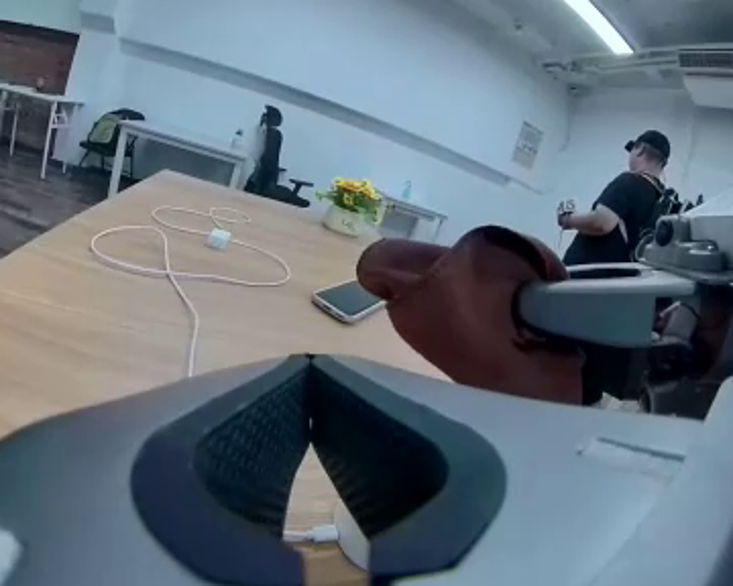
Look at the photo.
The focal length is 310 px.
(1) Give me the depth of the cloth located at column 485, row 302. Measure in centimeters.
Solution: Approximately 17.7 centimeters
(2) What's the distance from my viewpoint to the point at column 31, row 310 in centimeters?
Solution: Approximately 20.3 centimeters
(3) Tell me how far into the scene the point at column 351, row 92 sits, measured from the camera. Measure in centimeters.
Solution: Approximately 265.2 centimeters
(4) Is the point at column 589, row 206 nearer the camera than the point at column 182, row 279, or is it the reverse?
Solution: The point at column 182, row 279
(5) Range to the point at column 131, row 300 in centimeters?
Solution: Approximately 29.8 centimeters
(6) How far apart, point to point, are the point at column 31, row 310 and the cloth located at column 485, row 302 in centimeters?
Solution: Approximately 39.0 centimeters
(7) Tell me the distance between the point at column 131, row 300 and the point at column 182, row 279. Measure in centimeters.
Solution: Approximately 8.9 centimeters
